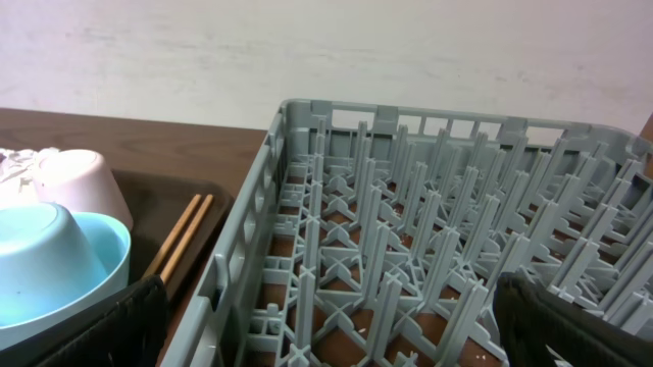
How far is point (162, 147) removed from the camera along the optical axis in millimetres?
529

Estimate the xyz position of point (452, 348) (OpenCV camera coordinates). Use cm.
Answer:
(9.1, 11.7, 23.1)

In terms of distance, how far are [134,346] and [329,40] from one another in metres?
0.519

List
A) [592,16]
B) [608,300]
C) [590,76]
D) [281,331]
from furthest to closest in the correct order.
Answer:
[590,76] → [592,16] → [608,300] → [281,331]

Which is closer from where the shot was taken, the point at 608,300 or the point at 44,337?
the point at 44,337

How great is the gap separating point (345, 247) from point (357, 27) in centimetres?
35.5

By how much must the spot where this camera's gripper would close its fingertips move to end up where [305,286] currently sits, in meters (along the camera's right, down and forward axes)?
(-0.011, 0.031, 0.112)

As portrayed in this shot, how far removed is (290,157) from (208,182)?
4.64 inches

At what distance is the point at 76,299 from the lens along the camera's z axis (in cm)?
23.3

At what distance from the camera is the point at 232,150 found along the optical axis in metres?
0.536

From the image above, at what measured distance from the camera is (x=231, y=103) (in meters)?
0.588

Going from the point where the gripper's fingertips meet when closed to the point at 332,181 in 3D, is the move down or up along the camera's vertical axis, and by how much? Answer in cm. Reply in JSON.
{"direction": "up", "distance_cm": 3.5}

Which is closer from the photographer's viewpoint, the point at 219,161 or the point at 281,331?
the point at 281,331

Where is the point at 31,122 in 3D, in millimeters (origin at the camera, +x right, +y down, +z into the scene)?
(-510, -104, 572)

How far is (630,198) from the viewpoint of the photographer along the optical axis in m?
0.439

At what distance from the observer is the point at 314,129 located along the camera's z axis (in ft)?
1.600

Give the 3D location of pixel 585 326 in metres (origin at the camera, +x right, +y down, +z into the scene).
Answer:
(0.052, 0.029, 0.065)

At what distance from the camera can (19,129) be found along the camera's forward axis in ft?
1.794

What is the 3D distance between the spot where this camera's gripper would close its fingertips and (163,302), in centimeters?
4.8

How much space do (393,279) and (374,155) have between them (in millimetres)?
306

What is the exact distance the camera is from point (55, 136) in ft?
1.764

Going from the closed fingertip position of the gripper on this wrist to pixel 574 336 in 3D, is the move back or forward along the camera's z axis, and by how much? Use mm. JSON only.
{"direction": "back", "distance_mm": 30}

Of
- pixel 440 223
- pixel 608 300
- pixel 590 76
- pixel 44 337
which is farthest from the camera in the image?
pixel 590 76

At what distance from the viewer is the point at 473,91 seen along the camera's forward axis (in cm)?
55.0

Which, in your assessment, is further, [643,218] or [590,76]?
[590,76]

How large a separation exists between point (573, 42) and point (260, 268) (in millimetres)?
567

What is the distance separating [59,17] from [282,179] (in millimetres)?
471
